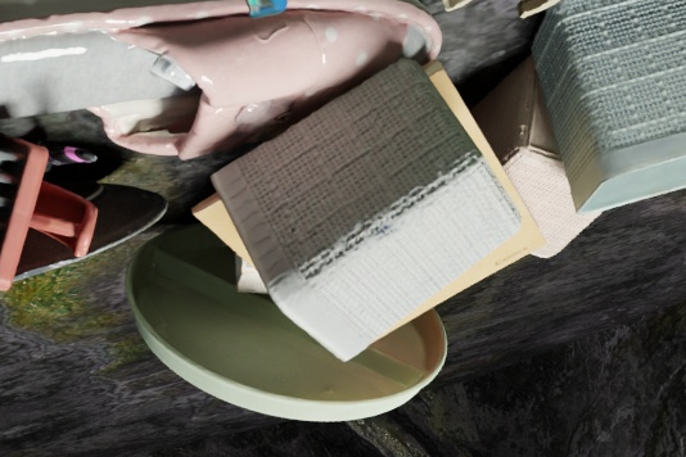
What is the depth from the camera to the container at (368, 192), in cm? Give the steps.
Edges: (261, 281), (485, 143)
True size across the view ≈ 12.8 cm
Apparent size = √((485 - 261)² + (281 - 143)²) = 263 px
Focal length ≈ 1180 px
Depth = focal length × true size / apparent size = 1180 × 12.8 / 263 = 57.4 cm
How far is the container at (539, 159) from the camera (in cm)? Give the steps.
Edges: (499, 83), (569, 243)
True size across the view ≈ 11.4 cm
Apparent size = √((569 - 499)² + (243 - 83)²) = 175 px
Depth = focal length × true size / apparent size = 1180 × 11.4 / 175 = 76.9 cm
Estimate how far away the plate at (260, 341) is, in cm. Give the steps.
Edges: (127, 270), (431, 382)
True size across the view ≈ 22.8 cm
Apparent size = √((431 - 127)² + (382 - 270)²) = 324 px
Depth = focal length × true size / apparent size = 1180 × 22.8 / 324 = 83.0 cm
